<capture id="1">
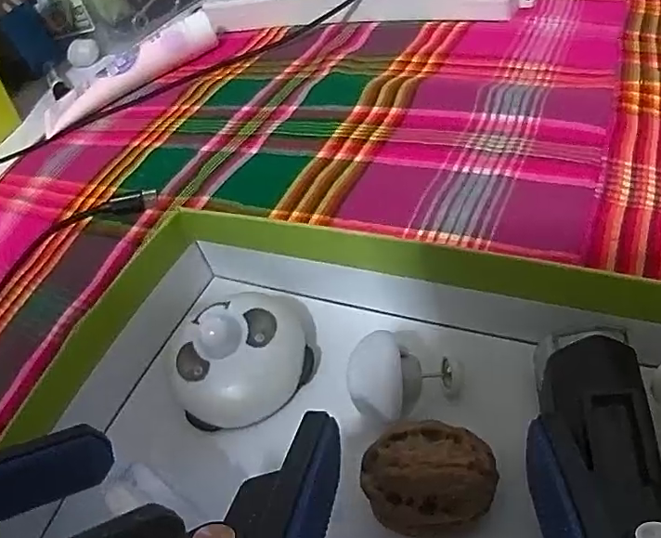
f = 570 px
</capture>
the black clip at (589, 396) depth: 12 centimetres
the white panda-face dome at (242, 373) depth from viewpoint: 16 centimetres
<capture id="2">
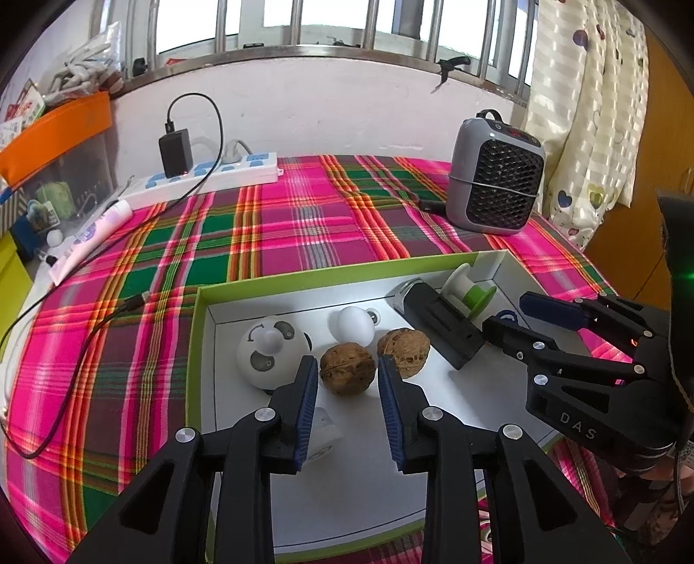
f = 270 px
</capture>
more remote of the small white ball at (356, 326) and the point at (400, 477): the small white ball at (356, 326)
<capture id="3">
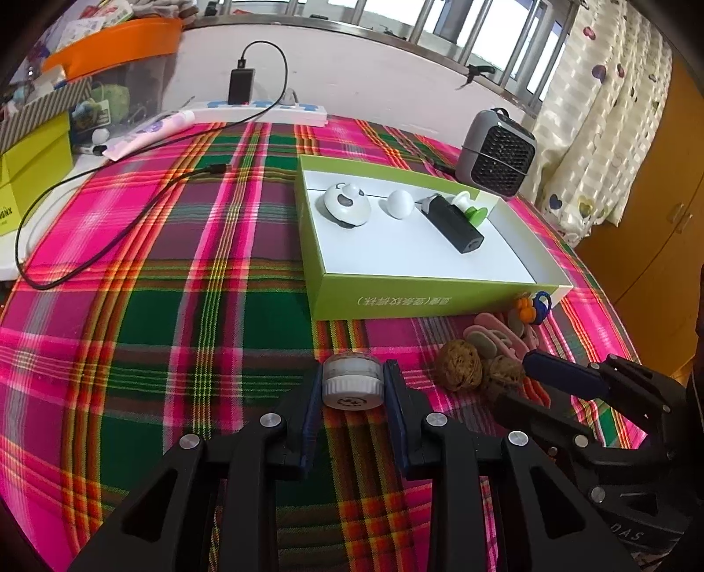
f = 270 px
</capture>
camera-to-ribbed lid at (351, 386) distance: 10 centimetres
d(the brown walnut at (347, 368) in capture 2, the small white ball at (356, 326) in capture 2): 3 centimetres
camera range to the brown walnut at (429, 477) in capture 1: 12 centimetres
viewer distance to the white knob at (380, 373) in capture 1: 14 centimetres
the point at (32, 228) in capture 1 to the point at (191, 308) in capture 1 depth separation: 9 centimetres
